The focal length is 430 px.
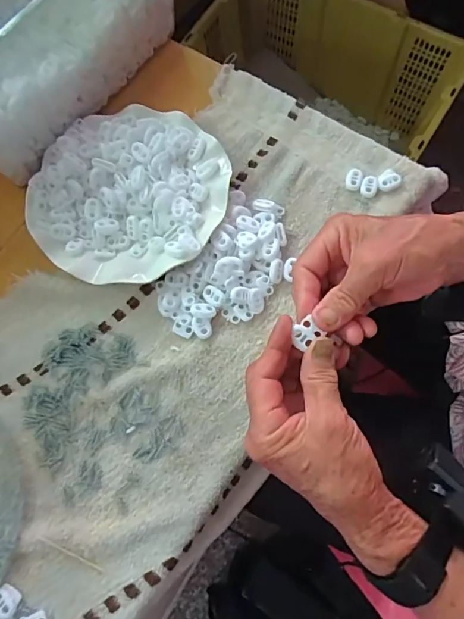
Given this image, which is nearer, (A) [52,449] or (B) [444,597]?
(B) [444,597]

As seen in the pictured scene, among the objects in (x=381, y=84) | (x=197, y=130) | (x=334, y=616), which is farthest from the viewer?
(x=381, y=84)

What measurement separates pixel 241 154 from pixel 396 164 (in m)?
0.150

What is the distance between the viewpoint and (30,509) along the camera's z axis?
34.4 centimetres

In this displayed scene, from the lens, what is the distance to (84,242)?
39.5cm

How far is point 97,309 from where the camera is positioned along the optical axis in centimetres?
39.4

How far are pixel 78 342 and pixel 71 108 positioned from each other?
228 mm

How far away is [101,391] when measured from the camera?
0.372 meters

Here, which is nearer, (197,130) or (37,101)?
(37,101)

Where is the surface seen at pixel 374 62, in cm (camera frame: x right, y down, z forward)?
(29.4, -51.0, 89.4)

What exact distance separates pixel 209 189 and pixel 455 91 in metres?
0.585

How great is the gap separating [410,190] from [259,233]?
0.502ft

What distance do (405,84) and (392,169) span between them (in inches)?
24.06

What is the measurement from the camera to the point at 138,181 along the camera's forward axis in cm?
39.9

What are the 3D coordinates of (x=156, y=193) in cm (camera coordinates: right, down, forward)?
(-6.9, -10.7, 39.7)

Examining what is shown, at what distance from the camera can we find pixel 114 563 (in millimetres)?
333

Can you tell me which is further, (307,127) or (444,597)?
(307,127)

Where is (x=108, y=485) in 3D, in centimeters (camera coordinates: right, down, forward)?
(-10.0, 14.3, 35.1)

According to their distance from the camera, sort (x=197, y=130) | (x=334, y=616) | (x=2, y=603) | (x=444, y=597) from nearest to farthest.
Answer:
(x=444, y=597), (x=2, y=603), (x=197, y=130), (x=334, y=616)

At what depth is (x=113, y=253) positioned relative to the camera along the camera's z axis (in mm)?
397

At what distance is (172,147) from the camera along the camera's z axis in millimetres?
406

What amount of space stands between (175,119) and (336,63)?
0.681 metres

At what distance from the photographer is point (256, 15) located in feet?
3.024
